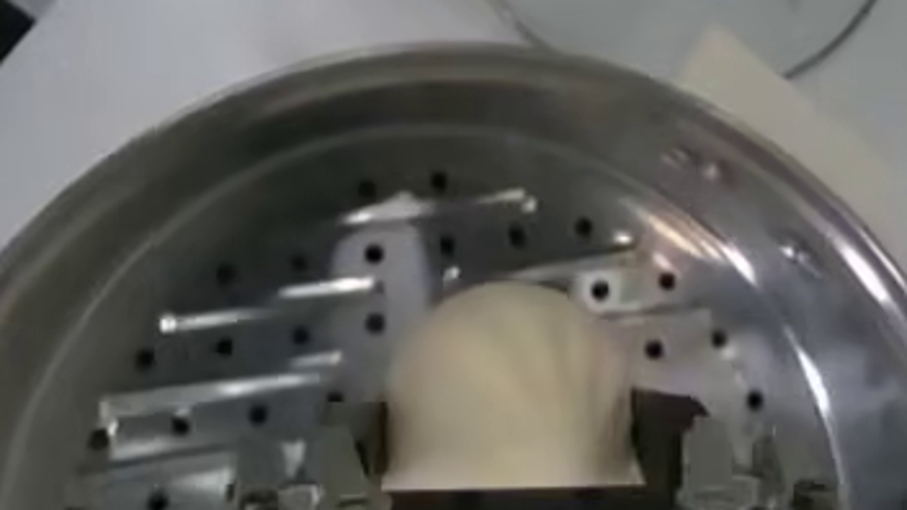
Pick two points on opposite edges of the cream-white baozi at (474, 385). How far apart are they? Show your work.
Actual size ≈ 6.6 cm
Opposite edges: (388, 387), (630, 382)
Apparent size = √((630 - 388)² + (387 - 382)²) = 242 px
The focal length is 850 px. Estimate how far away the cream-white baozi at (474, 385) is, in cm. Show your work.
Distance = focal length × actual size / apparent size = 850 × 6.6 / 242 = 23.2 cm
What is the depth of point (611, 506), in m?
0.16
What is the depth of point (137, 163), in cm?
21.2
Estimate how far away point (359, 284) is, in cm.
28.5
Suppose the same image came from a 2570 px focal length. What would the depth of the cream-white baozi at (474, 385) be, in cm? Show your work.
Distance = focal length × actual size / apparent size = 2570 × 6.6 / 242 = 70.1 cm
